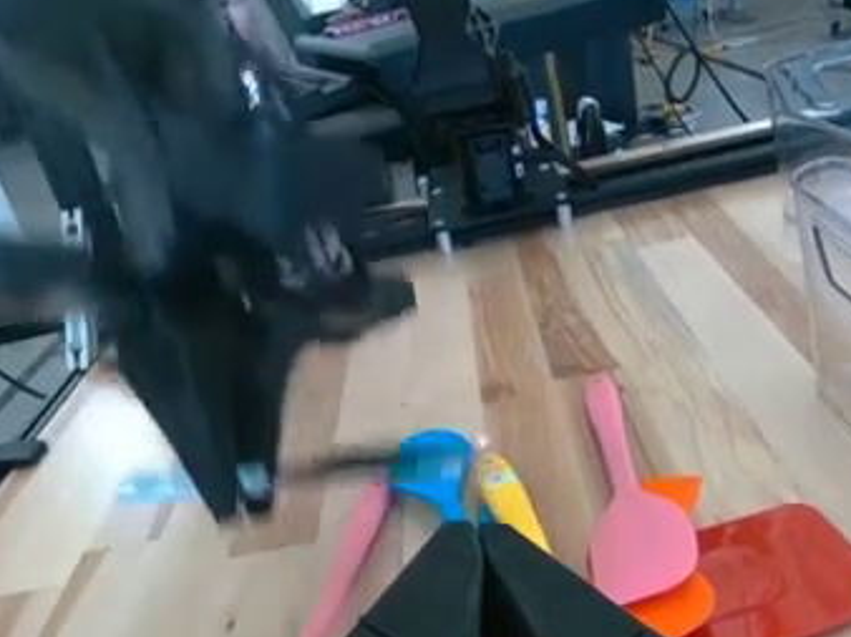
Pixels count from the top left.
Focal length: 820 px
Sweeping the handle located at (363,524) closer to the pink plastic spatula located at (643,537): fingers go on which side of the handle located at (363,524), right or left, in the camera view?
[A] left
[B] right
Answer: [A]
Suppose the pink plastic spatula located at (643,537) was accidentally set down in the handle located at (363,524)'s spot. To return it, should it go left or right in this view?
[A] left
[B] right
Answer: [B]
